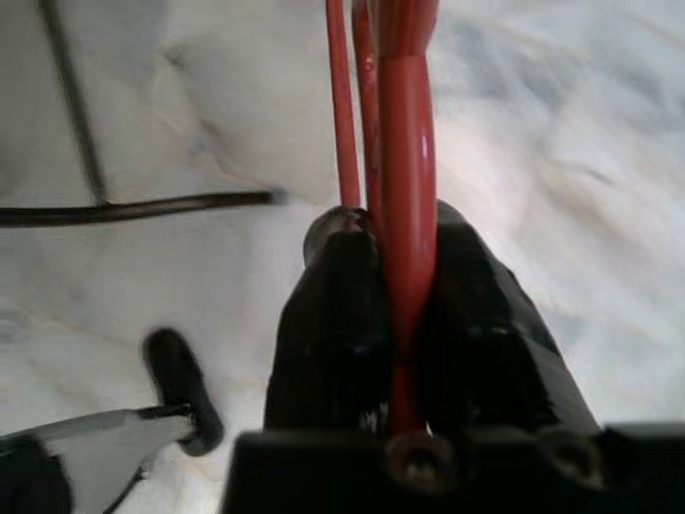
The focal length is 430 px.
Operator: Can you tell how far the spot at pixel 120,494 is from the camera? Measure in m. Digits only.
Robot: 0.371
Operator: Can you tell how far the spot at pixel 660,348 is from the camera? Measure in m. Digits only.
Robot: 0.601
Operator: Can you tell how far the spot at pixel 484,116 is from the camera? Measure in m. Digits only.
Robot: 0.618
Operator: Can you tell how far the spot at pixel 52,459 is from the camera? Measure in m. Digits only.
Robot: 0.318
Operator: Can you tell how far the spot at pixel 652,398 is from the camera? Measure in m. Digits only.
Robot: 0.603
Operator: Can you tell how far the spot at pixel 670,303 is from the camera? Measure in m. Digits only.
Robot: 0.599
